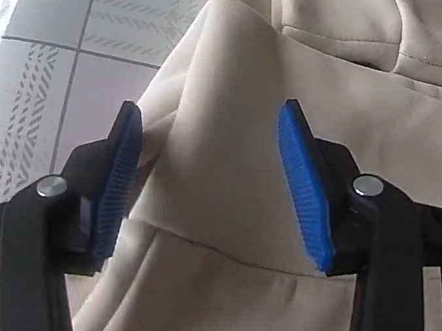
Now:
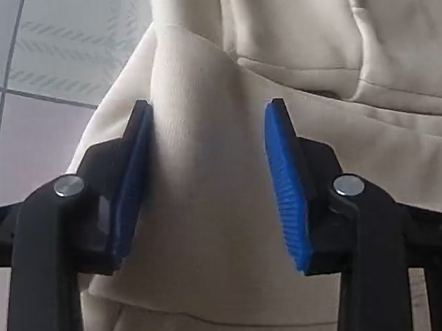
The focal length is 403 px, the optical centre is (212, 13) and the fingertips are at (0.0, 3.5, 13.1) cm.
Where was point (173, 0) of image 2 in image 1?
out of view
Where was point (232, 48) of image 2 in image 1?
[279, 18]
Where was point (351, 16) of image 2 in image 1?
out of view
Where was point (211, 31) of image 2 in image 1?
[259, 5]
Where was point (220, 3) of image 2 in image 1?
out of view
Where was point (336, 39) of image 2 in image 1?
[376, 15]
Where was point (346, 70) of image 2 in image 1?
[385, 43]
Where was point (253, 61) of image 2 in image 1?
[297, 29]
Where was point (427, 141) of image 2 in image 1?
out of view
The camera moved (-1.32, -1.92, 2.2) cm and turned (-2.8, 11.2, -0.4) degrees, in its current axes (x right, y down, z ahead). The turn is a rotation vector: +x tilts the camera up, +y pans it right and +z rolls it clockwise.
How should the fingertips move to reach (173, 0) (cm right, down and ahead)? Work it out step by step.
In image 1: out of view, so can't triangulate
Depth by eye ≈ 15.1 cm
Right of the camera = (x - centre x) × depth / focal length = (173 - 212) × 15.1 / 403 = -1.5 cm
Down from the camera = (y - centre y) × depth / focal length = (0 - 13) × 15.1 / 403 = -0.5 cm
Offset = (right, down, depth) - fingertips = (-1.5, -0.5, 15.1) - (0.0, 3.5, 13.1) = (-1.5, -4.0, 2.0) cm
Between the fingers? no
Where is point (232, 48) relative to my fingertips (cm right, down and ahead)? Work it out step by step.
In image 1: (279, 18)
Lens distortion: small
Without the rotation = (279, 18) rotated by (2.8, -11.2, 0.4) degrees = (200, -2)
Disparity in y = -2 - 48 = -50 px
Pixels from centre = -2 - 13 = -15 px
Depth = (focal length × move down - pixels from centre × move ahead) / disparity = (403 × (-1.92) - (-15) × 2.2) / (-50) = (-773.76 - (-33)) / (-50) = -740.76 / (-50) = 14.8 cm
Right of the camera = (x - centre x) × depth / focal length = (232 - 212) × 14.8 / 403 = 0.7 cm
Down from the camera = (y - centre y) × depth / focal length = (48 - 13) × 14.8 / 403 = 1.3 cm
Offset = (right, down, depth) - fingertips = (0.7, 1.3, 14.8) - (0.0, 3.5, 13.1) = (0.7, -2.2, 1.7) cm
Between the fingers? no
